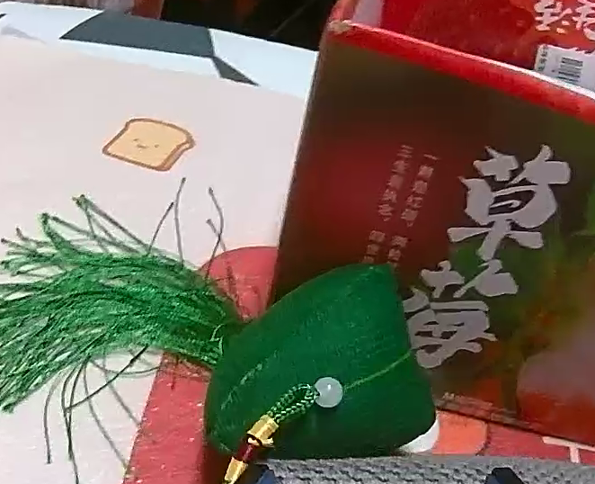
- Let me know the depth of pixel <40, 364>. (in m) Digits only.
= 0.223
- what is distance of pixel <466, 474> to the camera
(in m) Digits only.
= 0.160
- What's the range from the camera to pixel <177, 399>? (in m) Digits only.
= 0.224
